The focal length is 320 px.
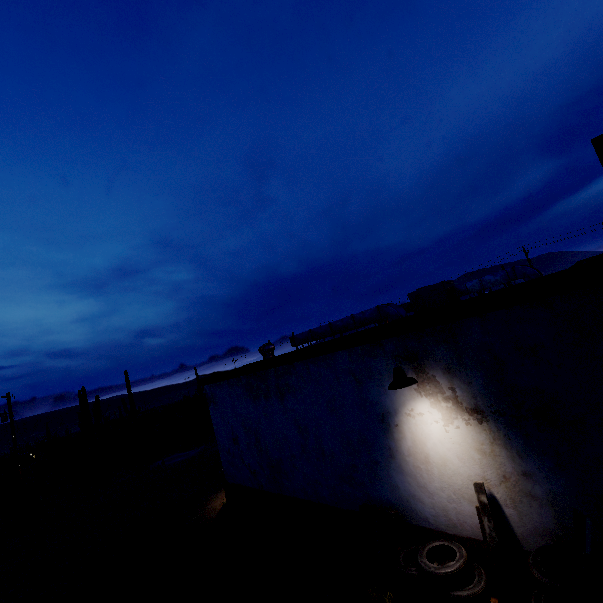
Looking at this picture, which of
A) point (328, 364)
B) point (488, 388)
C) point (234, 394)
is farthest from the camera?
point (234, 394)

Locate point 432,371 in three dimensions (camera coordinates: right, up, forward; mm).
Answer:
(2047, -1100, 5000)

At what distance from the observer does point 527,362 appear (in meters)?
4.06

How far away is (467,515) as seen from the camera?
16.0ft

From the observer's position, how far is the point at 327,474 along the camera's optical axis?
23.0 feet

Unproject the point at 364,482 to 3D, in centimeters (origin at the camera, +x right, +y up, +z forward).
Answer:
(123, -353, 628)

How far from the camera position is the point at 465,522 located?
4.90 metres

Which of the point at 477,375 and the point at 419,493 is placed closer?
the point at 477,375

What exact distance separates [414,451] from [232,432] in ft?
20.5

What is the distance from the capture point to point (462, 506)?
4905 mm

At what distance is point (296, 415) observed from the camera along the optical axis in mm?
7570

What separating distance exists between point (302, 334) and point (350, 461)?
5.64 meters

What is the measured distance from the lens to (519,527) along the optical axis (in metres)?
4.36

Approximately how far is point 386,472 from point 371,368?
6.27 ft

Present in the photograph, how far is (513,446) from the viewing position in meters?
4.30

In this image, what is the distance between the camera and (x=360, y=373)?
6.04m

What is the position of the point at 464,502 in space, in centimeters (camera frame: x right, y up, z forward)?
(247, -305, 488)

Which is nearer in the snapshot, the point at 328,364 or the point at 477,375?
the point at 477,375

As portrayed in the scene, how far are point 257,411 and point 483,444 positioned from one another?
18.8ft

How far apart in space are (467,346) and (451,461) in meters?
1.86

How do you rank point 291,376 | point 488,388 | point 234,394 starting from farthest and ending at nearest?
1. point 234,394
2. point 291,376
3. point 488,388

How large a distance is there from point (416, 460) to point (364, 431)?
1.05 meters

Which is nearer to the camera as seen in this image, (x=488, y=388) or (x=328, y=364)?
(x=488, y=388)
